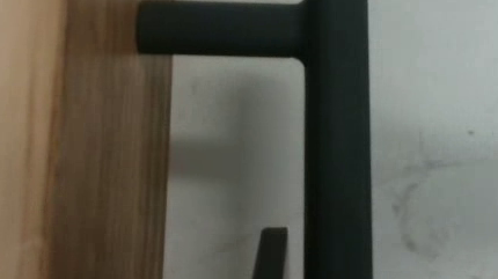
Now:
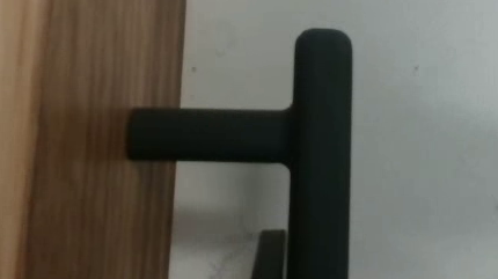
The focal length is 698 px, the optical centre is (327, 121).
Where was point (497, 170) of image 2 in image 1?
out of view
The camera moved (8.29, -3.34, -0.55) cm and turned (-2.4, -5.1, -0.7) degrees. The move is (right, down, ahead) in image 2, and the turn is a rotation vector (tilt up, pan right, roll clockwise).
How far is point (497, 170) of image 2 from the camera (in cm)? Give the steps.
Same point in image 1: out of view, so can't triangulate
Estimated depth ≈ 23.9 cm
